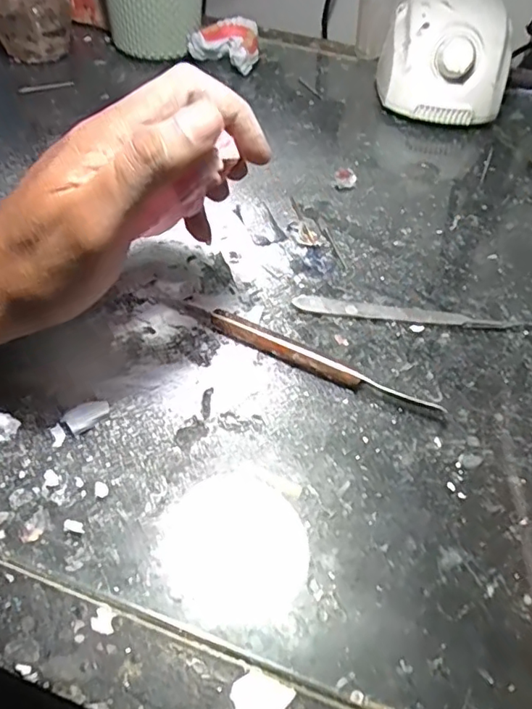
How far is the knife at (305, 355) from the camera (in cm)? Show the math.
Opposite edges: (184, 301), (442, 415)
Real size parallel to the image plane: about 15.1 cm
Apparent size = sqrt((442 - 184)^2 + (415 - 301)^2) = 282 px
Focal length: about 540 px
Distance = focal length * real size / apparent size = 540 * 15.1 / 282 = 28.9 cm
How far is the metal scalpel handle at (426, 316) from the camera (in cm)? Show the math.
Opposite edges: (293, 300), (525, 326)
Real size parallel to the image plane: about 13.8 cm
Apparent size = sqrt((525 - 293)^2 + (326 - 300)^2) = 233 px
Distance = focal length * real size / apparent size = 540 * 13.8 / 233 = 32.0 cm
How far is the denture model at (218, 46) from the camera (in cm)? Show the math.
Opposite edges: (187, 46), (259, 46)
Real size parallel to the image plane: about 7.0 cm
Apparent size = 259 - 187 = 72 px
Distance = focal length * real size / apparent size = 540 * 7.0 / 72 = 52.5 cm
